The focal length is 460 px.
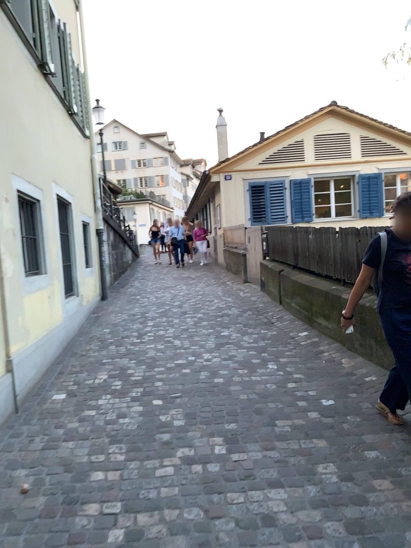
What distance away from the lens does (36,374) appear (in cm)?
394

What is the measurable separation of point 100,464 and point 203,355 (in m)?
2.25

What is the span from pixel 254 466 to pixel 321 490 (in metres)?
0.39

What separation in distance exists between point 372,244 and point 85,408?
2.36 meters

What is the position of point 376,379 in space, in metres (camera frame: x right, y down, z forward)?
(1.43, 0.92, 3.79)

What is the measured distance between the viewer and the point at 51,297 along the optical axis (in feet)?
15.8

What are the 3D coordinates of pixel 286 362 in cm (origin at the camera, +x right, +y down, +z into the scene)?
(80, 92, 447)

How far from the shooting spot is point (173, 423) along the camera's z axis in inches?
123

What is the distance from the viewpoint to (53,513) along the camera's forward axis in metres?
2.19

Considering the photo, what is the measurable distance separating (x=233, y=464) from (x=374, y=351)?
211 cm

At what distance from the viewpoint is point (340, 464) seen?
259 centimetres

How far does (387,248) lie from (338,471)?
1313 millimetres

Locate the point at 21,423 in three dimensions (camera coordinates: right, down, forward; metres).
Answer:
(-1.28, 1.09, 3.19)

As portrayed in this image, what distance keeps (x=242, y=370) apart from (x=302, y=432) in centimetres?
131

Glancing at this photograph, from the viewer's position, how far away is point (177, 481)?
8.02ft

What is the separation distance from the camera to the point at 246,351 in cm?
490

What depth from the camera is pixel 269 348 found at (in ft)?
16.3

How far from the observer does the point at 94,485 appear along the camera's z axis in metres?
2.42
